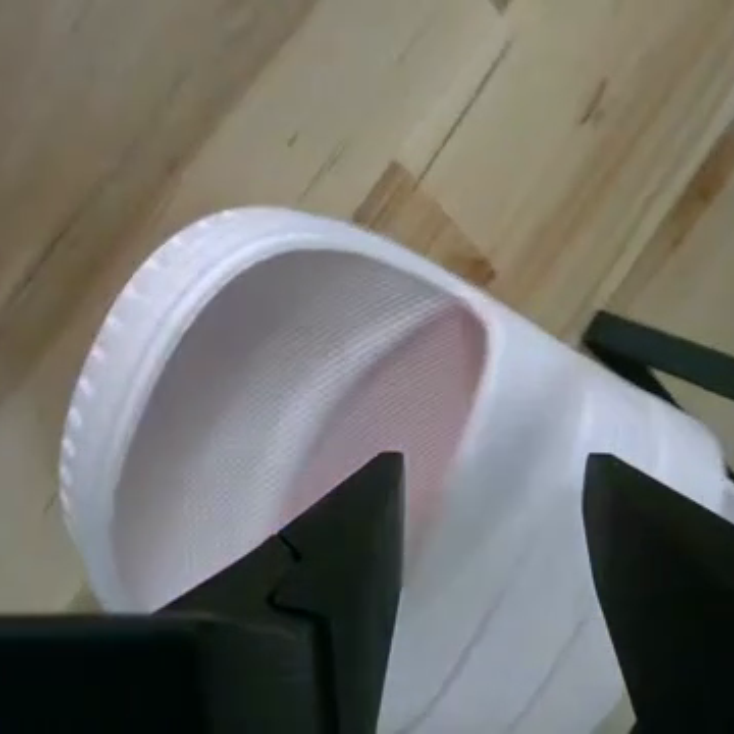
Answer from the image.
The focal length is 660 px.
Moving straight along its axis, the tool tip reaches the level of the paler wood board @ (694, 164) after 11.9 centimeters.
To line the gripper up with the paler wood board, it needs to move 6.7 centimeters right.
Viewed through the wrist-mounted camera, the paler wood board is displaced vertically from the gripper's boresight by 4.6 centimeters up.
